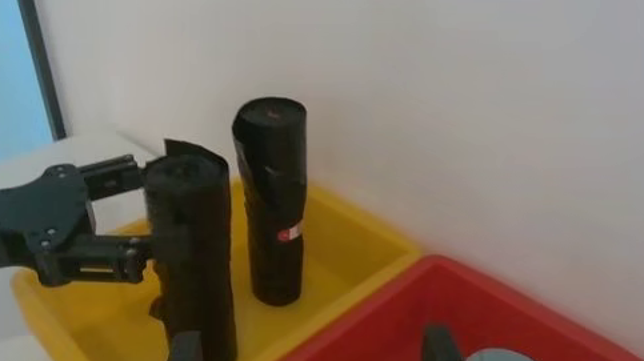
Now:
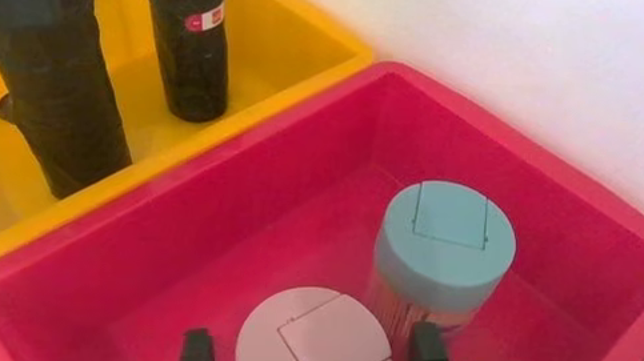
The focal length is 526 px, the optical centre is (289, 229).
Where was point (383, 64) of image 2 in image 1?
[429, 257]
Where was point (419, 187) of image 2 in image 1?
[479, 354]
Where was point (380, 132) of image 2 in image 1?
[430, 308]
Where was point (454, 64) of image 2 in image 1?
[481, 256]
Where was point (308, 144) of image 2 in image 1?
[381, 323]
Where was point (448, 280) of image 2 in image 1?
out of view
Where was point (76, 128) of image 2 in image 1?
[211, 322]
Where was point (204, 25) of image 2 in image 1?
[291, 236]
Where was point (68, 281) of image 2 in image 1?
out of view
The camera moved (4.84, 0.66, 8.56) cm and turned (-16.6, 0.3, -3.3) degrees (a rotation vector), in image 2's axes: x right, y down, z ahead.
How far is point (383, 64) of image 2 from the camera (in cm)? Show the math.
Same point in image 1: (429, 257)
Lens distortion: small
Corrected for the turn = (429, 257) rotated by (16.6, -0.3, 3.3) degrees = (432, 111)
Shift in x = 432 - 383 = 49 px
Pixels from centre = 432 - 289 = 143 px
Depth = (focal length · move right - pixels from centre · move ahead) / shift = (526 · 4.84 - 143 · 8.56) / 49 = (2545.84 - 1224.08) / 49 = 1321.76 / 49 = 27.0 cm
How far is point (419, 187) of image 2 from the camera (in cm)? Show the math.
Same point in image 1: (479, 354)
Lens distortion: small
Corrected for the turn = (479, 354) rotated by (16.6, -0.3, 3.3) degrees = (468, 210)
Shift in x = 468 - 419 = 49 px
Pixels from centre = 468 - 289 = 179 px
Depth = (focal length · move right - pixels from centre · move ahead) / shift = (526 · 4.84 - 179 · 8.56) / 49 = (2545.84 - 1532.24) / 49 = 1013.6 / 49 = 20.7 cm
